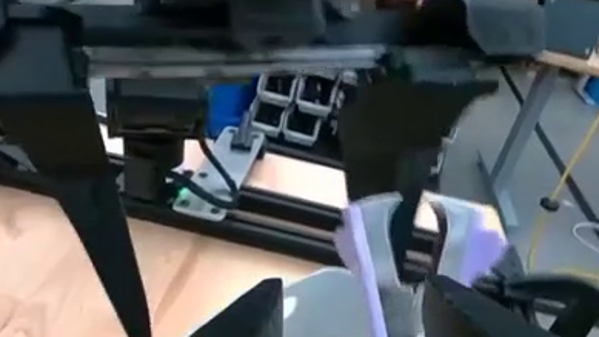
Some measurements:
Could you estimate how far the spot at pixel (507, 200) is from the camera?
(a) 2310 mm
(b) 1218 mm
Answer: (a)
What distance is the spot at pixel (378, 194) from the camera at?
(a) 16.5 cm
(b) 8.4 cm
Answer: (a)
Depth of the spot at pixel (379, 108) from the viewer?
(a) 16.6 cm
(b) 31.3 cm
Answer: (a)
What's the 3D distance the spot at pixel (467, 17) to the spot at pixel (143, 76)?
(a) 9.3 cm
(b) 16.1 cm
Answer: (a)
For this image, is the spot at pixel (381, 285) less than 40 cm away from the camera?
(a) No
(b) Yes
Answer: (b)
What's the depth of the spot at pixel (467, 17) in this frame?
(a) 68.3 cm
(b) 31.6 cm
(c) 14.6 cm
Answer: (c)
